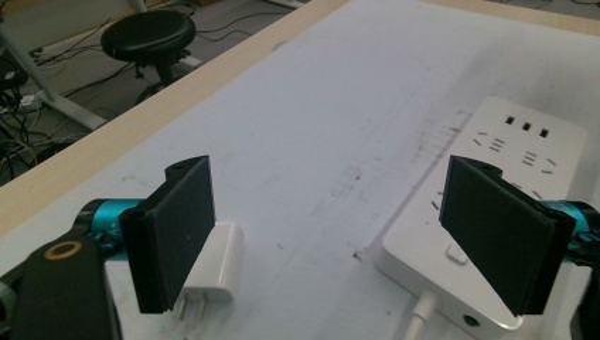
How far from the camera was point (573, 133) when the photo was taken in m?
0.264

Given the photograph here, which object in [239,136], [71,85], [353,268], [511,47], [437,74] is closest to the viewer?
[353,268]

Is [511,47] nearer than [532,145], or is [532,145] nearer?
[532,145]

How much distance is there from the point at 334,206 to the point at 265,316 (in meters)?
0.101

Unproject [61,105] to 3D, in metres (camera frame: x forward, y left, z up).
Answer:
(1.512, 1.185, 0.320)

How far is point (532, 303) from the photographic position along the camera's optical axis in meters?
0.069

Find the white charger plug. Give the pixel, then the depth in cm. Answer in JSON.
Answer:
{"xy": [215, 262], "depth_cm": 20.3}

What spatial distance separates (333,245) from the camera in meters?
0.234

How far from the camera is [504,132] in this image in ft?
0.880

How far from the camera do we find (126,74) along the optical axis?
1728mm

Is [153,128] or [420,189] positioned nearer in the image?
[420,189]

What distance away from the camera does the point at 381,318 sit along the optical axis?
0.198m

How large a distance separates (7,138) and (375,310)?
5.961ft

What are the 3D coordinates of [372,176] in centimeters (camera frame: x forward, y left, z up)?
(27.8, -6.6, -0.6)

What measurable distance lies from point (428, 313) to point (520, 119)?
0.673 feet

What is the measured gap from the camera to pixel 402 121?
327mm

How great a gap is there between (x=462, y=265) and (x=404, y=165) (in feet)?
0.379

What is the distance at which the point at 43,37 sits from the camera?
1.398m
